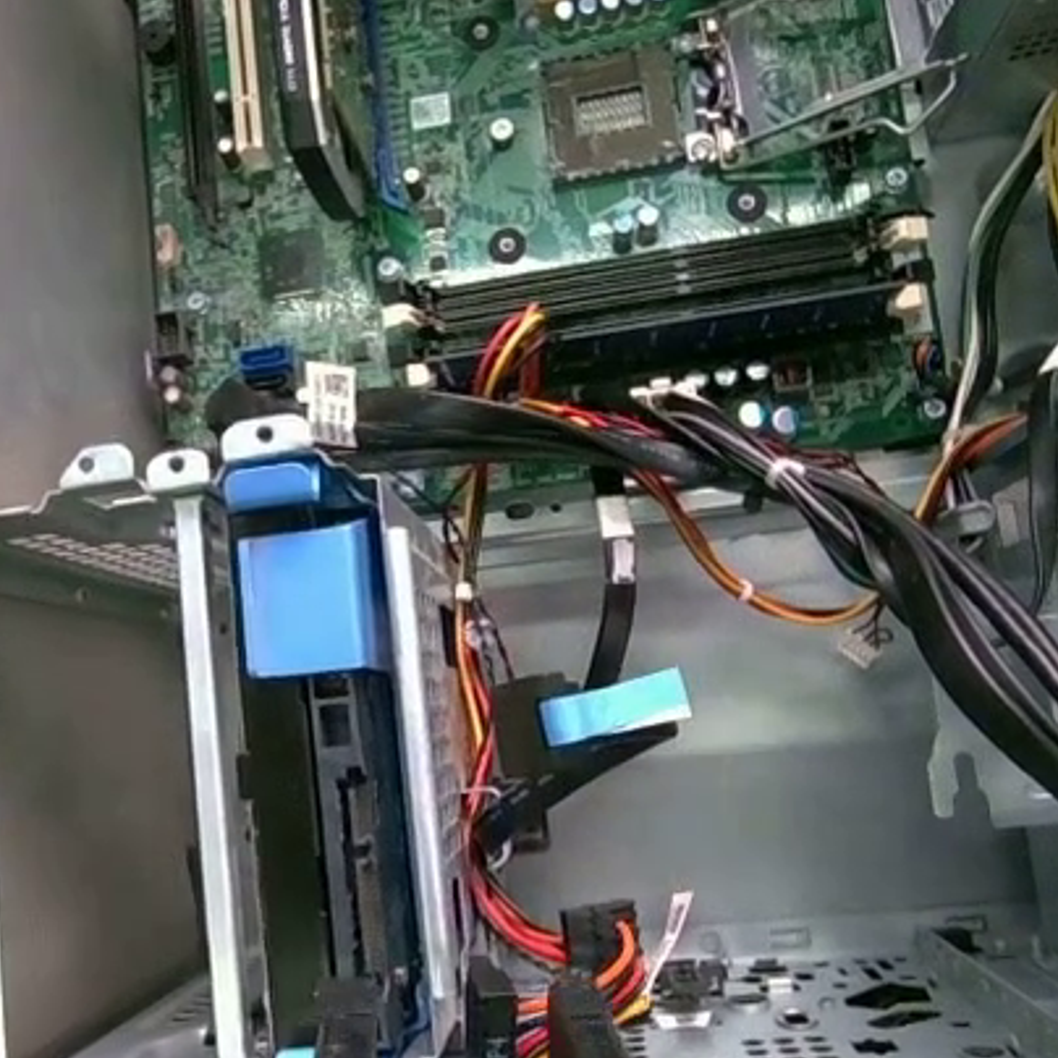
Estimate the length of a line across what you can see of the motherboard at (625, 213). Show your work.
Actual span ≈ 24.3 cm
Edge pixels: (155, 213), (923, 213)
Span in pixels = 923 - 155 = 768 px
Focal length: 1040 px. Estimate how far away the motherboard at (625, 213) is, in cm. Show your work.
Depth = focal length × actual span / span in pixels = 1040 × 24.3 / 768 = 32.9 cm
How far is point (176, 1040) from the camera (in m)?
0.22
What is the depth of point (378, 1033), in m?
0.15
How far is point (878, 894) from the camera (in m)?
0.31
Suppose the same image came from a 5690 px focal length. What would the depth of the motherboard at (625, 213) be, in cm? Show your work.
Depth = focal length × actual span / span in pixels = 5690 × 24.3 / 768 = 180.0 cm
